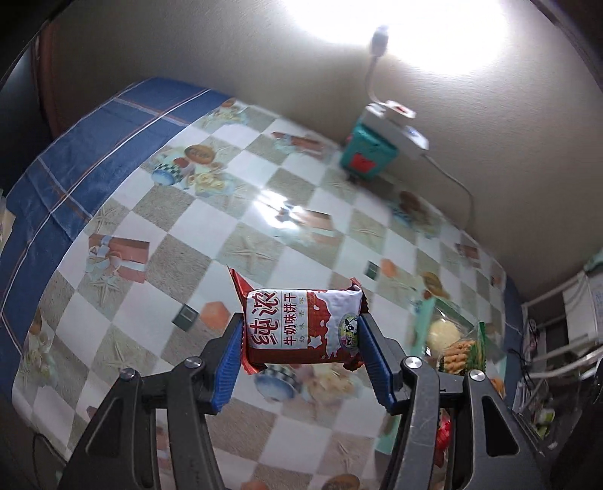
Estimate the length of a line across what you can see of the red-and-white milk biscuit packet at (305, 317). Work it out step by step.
Physical size ≈ 5.3 cm
Endpoints: (245, 321), (357, 315)
Size in pixels = sqrt((357 - 245)^2 + (321 - 315)^2) = 112 px
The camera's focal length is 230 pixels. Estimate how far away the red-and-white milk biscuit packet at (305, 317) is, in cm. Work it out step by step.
Depth = focal length * physical size / size in pixels = 230 * 5.3 / 112 = 10.9 cm
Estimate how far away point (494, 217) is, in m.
0.39
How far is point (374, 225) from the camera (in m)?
0.35
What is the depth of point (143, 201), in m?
0.24
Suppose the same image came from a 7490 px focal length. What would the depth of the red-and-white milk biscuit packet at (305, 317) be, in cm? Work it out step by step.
Depth = focal length * physical size / size in pixels = 7490 * 5.3 / 112 = 354.4 cm
